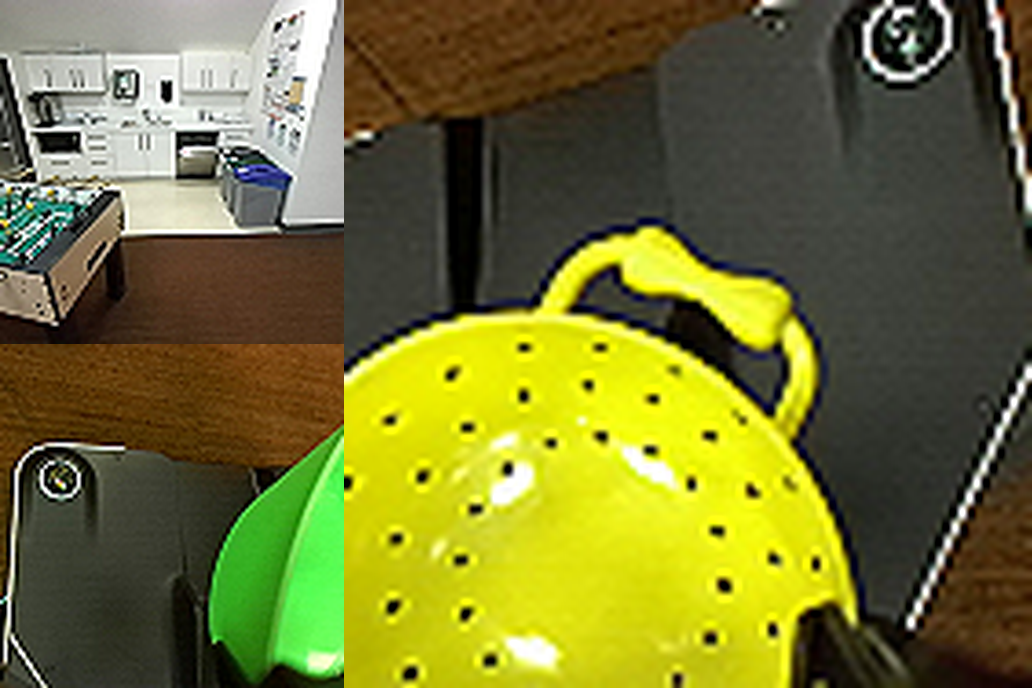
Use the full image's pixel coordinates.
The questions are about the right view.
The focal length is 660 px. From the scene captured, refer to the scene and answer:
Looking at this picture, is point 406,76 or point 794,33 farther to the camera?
point 406,76

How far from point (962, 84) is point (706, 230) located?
0.601 feet

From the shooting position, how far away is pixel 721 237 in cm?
44.1

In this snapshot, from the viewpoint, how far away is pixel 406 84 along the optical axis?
700 mm

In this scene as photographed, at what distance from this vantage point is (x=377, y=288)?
569 millimetres

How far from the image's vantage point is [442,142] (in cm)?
56.1

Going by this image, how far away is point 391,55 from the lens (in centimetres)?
72.8

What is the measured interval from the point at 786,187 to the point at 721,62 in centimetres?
10.6

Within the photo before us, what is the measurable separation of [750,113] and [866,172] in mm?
92

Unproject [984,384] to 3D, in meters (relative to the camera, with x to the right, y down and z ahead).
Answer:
(0.169, 0.023, 0.363)

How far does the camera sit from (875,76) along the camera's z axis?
40.6 cm

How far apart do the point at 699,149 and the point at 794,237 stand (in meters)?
0.096

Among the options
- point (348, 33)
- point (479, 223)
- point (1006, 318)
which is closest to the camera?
point (1006, 318)

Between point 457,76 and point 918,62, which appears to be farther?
point 457,76

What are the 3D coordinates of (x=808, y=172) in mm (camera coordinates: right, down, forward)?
(78, -111, 421)

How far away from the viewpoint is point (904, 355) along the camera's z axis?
15.09 inches

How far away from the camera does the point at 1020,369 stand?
35.7 cm

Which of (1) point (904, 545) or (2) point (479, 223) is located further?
(2) point (479, 223)

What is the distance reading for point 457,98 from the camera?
25.92 inches

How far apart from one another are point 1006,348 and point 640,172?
30.0cm

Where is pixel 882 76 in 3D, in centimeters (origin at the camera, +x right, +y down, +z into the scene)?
(12.1, -16.7, 40.3)

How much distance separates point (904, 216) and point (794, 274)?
0.250 ft

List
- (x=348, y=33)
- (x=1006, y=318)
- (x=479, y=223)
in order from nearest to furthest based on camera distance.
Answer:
(x=1006, y=318) < (x=479, y=223) < (x=348, y=33)
